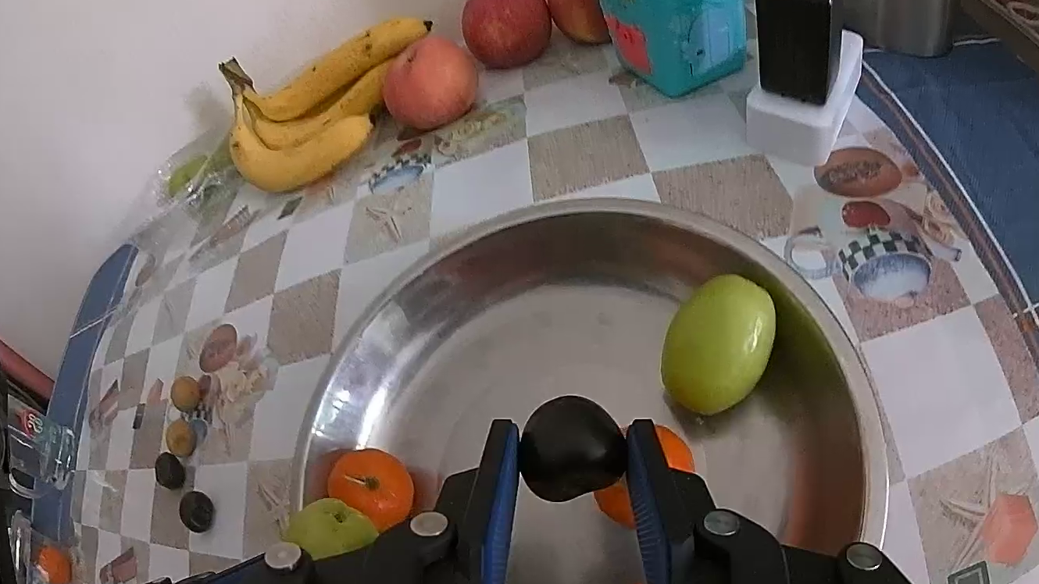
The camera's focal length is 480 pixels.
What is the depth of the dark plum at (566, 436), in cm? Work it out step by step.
Physical size: about 2.5 cm
Edges: (554, 398), (585, 494)
Size in the image = sqrt((585 - 554)^2 + (494 - 398)^2) = 101 px
Depth = focal length * physical size / size in the image = 480 * 2.5 / 101 = 11.9 cm
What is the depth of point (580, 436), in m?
0.111
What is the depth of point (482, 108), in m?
0.333
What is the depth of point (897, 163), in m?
0.210
